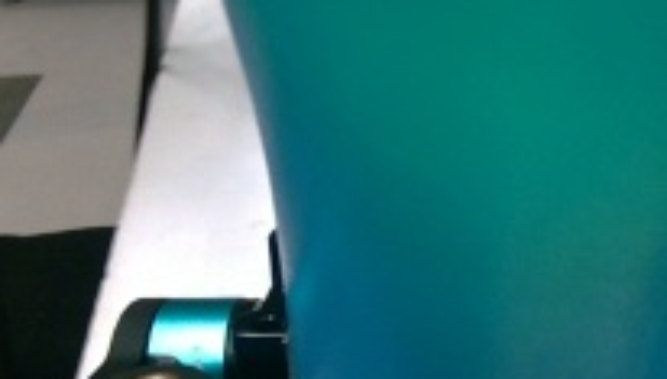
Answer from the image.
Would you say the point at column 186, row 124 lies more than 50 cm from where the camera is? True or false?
False.

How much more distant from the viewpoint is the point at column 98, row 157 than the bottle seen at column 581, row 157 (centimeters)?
The gap is 170.2 cm.

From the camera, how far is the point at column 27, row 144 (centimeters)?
182.2 cm.

